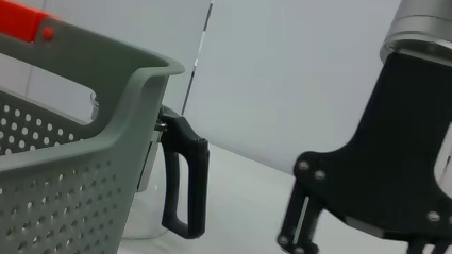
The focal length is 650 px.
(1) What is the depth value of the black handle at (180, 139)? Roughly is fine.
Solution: 57 cm
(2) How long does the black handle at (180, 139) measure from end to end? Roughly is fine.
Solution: 11 cm
